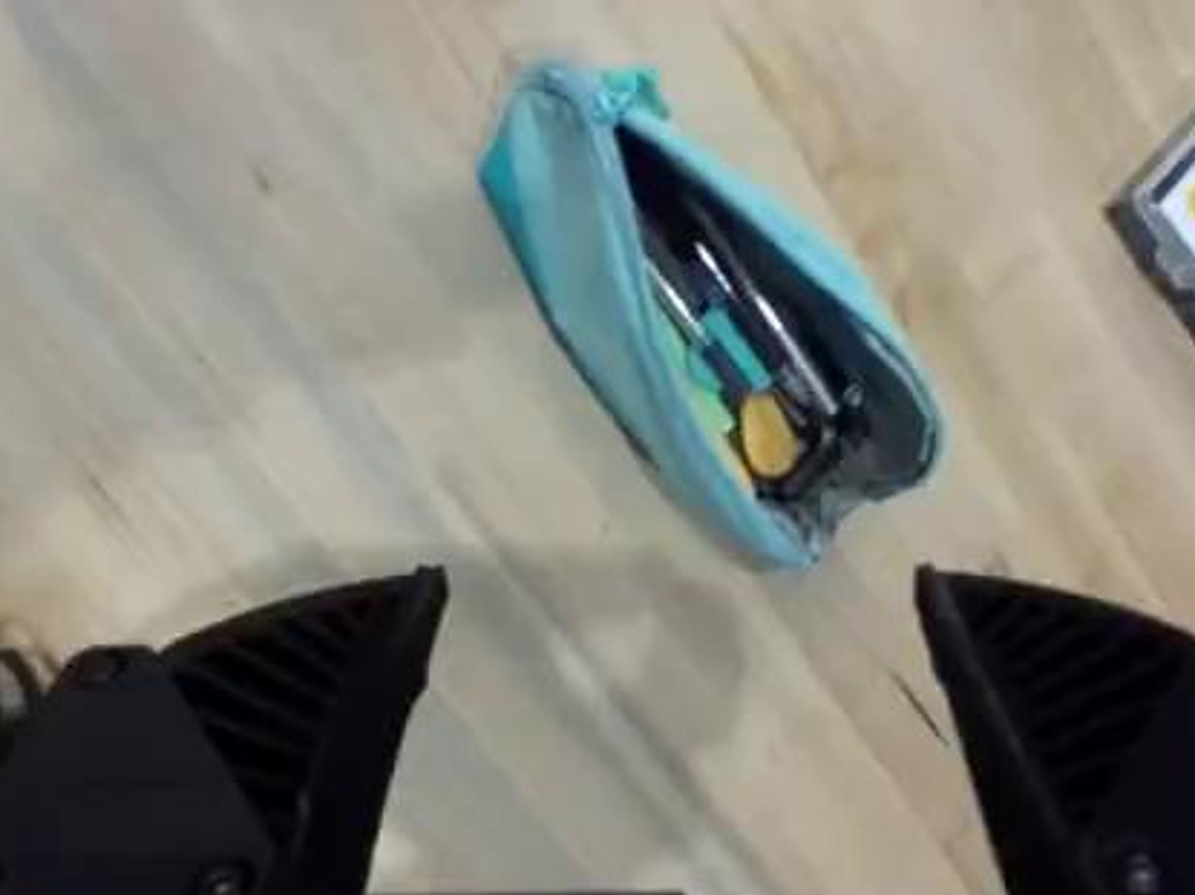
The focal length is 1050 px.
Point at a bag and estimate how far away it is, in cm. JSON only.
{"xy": [617, 254], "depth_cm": 40.0}
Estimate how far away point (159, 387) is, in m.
0.423
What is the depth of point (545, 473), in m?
0.473
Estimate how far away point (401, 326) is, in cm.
45.1
